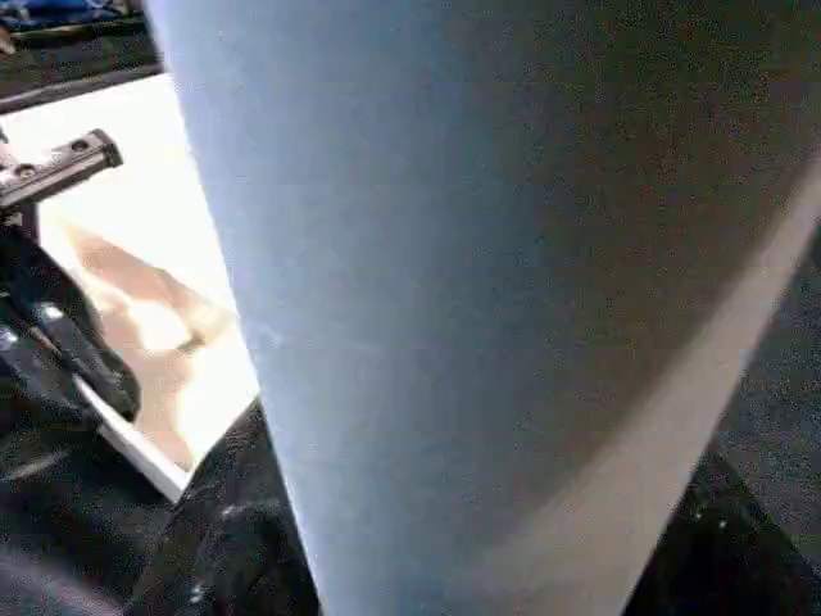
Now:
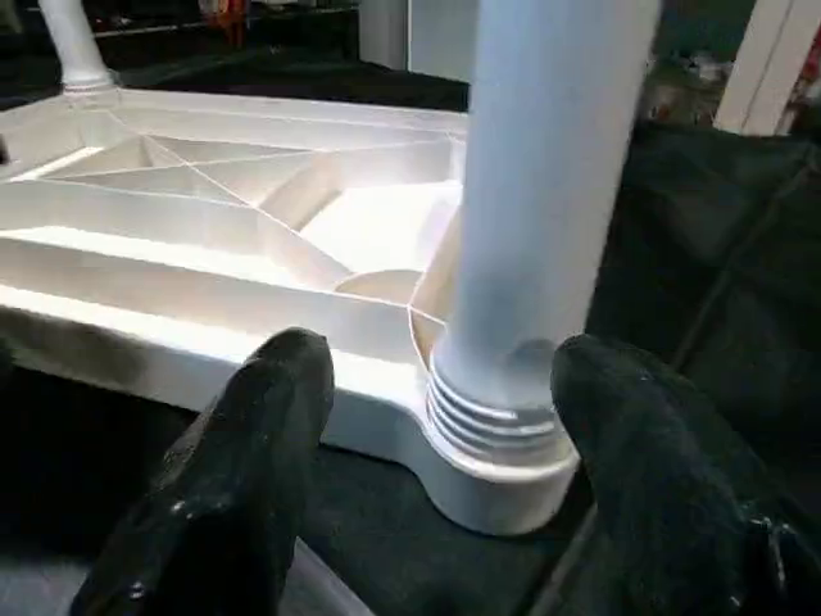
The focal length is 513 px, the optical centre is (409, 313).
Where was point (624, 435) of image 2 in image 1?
on the gripper
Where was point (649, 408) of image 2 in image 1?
on the gripper
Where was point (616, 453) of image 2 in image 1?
on the gripper
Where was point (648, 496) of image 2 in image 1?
on the gripper
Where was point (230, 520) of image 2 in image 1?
on the gripper
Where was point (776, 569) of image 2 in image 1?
on the gripper
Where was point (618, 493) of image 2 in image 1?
on the gripper
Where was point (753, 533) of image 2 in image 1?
on the gripper
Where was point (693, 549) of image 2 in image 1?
on the gripper
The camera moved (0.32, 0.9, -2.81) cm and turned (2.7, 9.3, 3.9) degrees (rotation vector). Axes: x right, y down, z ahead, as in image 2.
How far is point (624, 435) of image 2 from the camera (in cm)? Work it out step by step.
Match in image 1: it moves with the camera, so can't triangulate
Depth ≈ 7.6 cm
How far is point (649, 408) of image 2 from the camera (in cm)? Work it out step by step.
Match in image 1: it moves with the camera, so can't triangulate
Depth ≈ 7.4 cm
